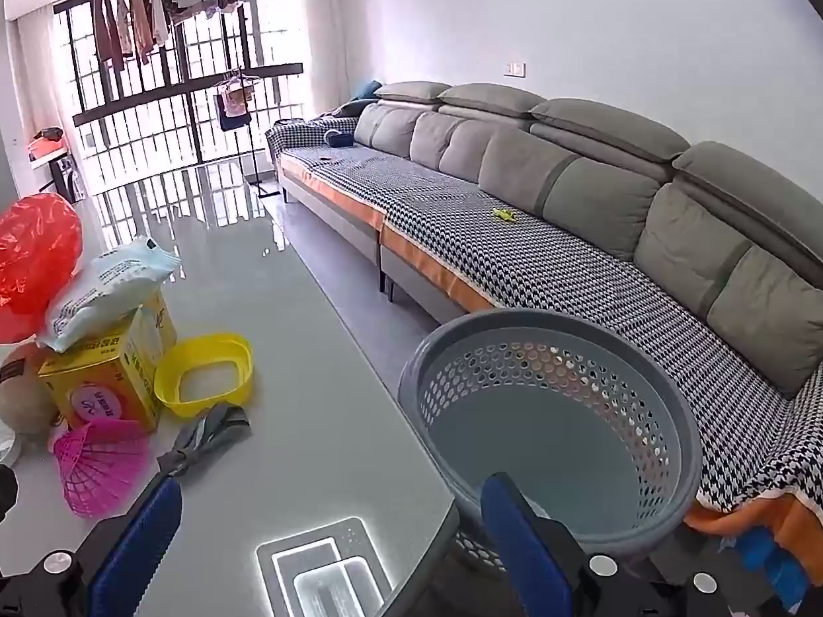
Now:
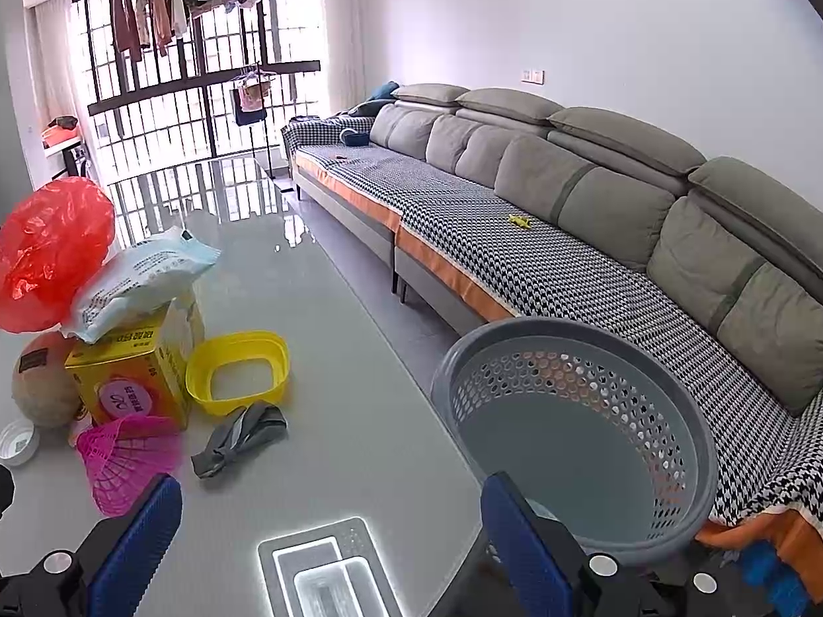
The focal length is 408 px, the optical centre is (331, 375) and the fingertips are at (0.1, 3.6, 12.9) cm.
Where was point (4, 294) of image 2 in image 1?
out of view
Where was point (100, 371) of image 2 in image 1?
[71, 378]
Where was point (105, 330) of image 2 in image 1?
[74, 339]
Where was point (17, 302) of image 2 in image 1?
out of view
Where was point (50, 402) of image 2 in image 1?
[27, 410]
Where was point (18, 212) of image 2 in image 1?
out of view
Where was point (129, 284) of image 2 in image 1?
[95, 294]
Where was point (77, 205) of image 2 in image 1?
[45, 220]
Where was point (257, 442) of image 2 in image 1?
[220, 442]
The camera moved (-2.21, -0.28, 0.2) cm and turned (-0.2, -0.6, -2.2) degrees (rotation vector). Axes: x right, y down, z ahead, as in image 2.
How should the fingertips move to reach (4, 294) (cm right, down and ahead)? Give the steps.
In image 1: out of view, so can't triangulate
Estimated depth ≈ 19.7 cm
Right of the camera ≈ -21.2 cm
Down from the camera ≈ -5.3 cm
From the fingertips = (right, down, depth) - fingertips = (-21.2, -5.3, 19.7) - (0.1, 3.6, 12.9) = (-21.3, -8.9, 6.8) cm
If I closed now, would that point be between the fingertips? no
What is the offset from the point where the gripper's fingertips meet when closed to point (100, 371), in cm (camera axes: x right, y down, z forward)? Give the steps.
In image 1: (71, 378)
Lens distortion: too large to triangulate
Estimated depth ≈ 21.9 cm
Right of the camera ≈ -14.1 cm
Down from the camera ≈ -0.2 cm
From the fingertips = (right, down, depth) - fingertips = (-14.1, -0.2, 21.9) - (0.1, 3.6, 12.9) = (-14.2, -3.8, 9.0) cm
If I closed now, would that point be between the fingertips? no
